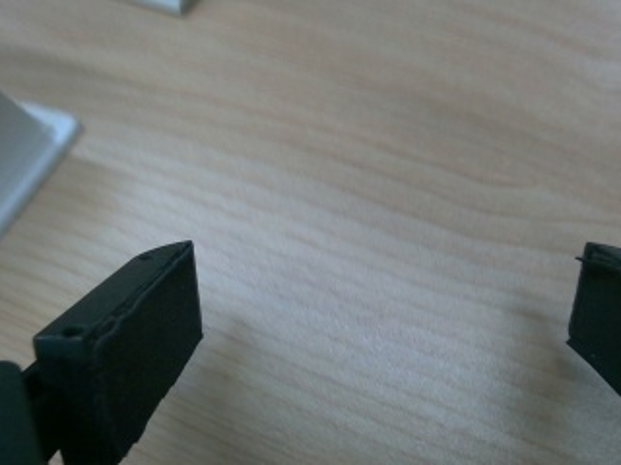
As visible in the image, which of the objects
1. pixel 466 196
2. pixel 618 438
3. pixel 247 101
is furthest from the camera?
pixel 247 101

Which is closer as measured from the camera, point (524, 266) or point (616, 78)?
point (524, 266)

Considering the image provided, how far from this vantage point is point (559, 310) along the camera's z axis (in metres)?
0.106

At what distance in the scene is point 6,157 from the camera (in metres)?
0.133

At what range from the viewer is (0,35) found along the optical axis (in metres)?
0.171

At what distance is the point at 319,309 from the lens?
0.114 metres

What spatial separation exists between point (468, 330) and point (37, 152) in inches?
5.60

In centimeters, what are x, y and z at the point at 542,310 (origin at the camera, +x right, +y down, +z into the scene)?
(6.1, 2.1, 10.6)

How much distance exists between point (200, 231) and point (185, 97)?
5.2 centimetres

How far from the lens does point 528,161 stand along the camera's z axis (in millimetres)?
125

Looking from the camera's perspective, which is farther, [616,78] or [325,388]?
[616,78]

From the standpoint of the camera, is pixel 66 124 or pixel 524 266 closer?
pixel 524 266

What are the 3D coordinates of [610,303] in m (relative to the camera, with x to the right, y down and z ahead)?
(0.055, 0.013, 0.072)

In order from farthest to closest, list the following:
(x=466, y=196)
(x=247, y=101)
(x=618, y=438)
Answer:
(x=247, y=101) → (x=466, y=196) → (x=618, y=438)

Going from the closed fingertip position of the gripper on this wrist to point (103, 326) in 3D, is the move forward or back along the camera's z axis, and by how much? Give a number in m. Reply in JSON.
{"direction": "back", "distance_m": 0.049}

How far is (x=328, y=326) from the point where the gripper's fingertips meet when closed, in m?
0.023

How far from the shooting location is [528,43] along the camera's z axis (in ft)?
0.475

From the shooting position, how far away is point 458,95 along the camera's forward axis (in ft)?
0.454

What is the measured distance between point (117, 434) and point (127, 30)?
15.4cm

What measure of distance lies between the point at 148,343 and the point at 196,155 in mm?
80

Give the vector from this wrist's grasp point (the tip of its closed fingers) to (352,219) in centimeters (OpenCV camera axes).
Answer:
(-0.6, -1.0, 1.3)

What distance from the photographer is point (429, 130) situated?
0.134 metres

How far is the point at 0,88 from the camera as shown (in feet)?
0.524

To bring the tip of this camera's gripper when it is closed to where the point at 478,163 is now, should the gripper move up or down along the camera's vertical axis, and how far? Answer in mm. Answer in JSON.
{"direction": "up", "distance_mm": 28}

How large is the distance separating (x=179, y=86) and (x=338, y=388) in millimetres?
115

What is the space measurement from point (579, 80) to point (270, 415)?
0.144 metres

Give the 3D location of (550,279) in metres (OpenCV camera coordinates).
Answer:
(0.065, 0.013, 0.109)
